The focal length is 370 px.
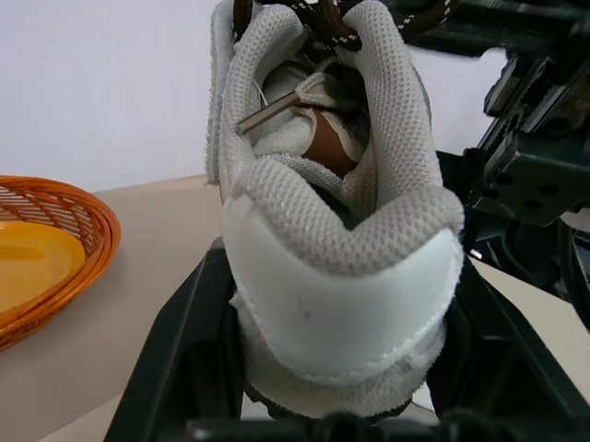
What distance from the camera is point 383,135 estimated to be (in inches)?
2.71

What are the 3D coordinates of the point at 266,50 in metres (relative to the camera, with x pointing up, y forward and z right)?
(0.040, 0.084, -0.006)

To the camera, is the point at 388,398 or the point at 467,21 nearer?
the point at 388,398

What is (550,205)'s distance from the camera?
126 millimetres

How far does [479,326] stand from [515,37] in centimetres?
7.9

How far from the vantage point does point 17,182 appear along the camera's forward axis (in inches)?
15.99

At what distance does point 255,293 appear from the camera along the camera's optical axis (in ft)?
0.198

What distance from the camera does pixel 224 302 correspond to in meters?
0.065

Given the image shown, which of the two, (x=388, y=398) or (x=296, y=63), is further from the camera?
(x=296, y=63)

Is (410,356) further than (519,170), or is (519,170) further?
(519,170)

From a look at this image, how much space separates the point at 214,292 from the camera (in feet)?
0.219

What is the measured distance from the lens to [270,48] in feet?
0.277

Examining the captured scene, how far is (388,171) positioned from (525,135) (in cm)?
7.4

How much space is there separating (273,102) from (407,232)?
0.045 metres

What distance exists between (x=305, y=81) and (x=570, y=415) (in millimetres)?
81

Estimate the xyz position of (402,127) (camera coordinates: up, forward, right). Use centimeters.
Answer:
(1.8, 6.7, 2.0)

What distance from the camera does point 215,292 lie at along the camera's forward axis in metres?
0.067

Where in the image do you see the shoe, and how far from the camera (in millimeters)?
(323, 230), 57 millimeters
